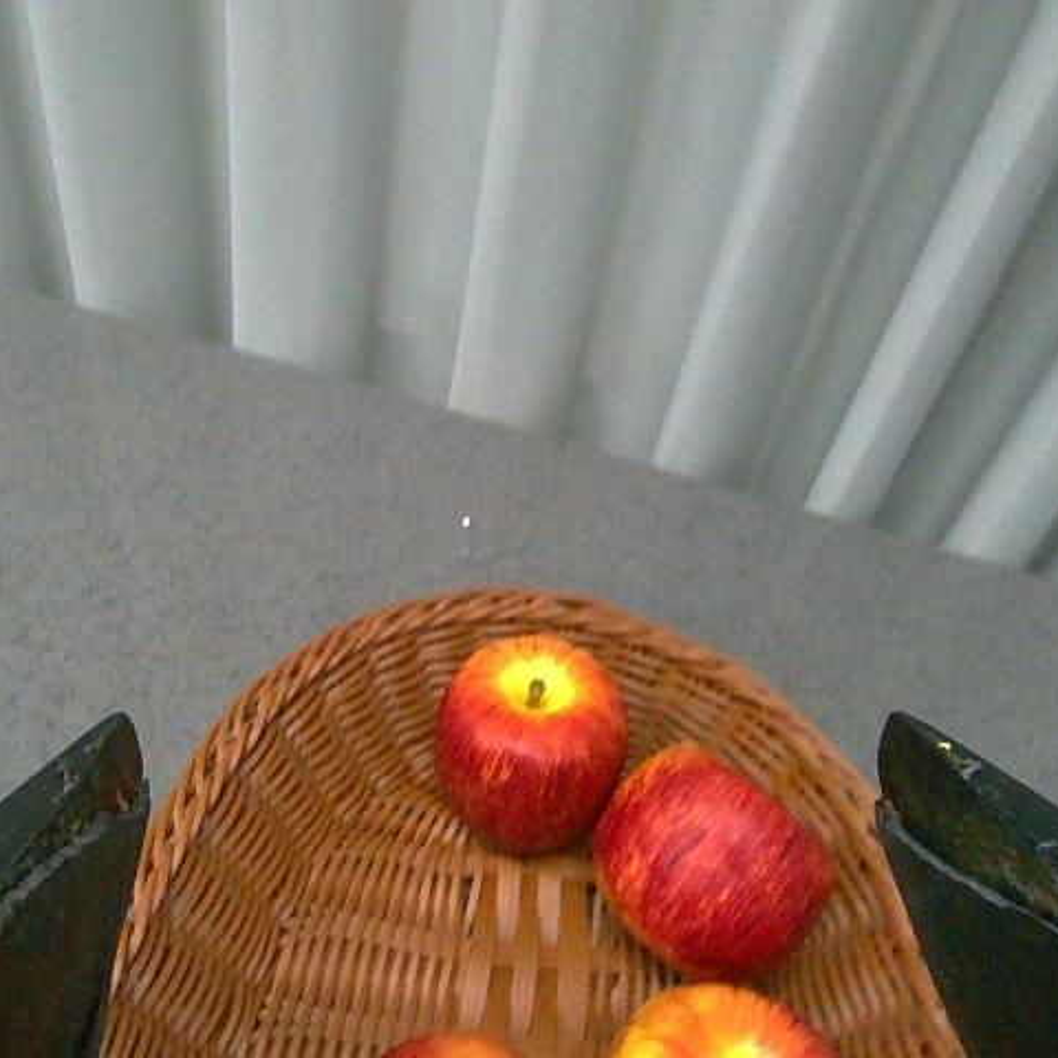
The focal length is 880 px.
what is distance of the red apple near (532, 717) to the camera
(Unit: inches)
11.7
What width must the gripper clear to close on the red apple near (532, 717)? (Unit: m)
0.064
